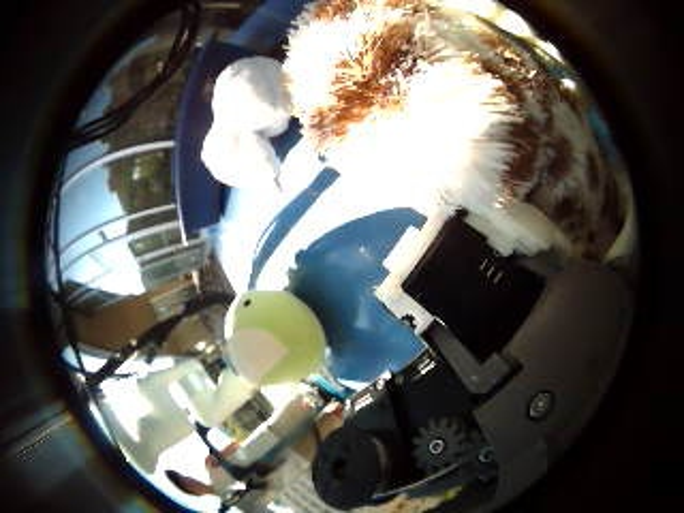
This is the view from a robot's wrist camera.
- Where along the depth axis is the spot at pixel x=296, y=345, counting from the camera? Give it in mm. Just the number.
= 152
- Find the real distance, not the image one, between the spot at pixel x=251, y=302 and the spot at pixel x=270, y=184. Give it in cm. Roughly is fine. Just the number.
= 13
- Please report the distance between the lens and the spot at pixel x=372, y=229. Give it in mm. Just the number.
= 128
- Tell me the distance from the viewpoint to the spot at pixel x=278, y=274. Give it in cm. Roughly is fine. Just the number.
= 24
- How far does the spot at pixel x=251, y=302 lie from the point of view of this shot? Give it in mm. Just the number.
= 170
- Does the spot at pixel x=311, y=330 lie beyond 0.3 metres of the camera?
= no
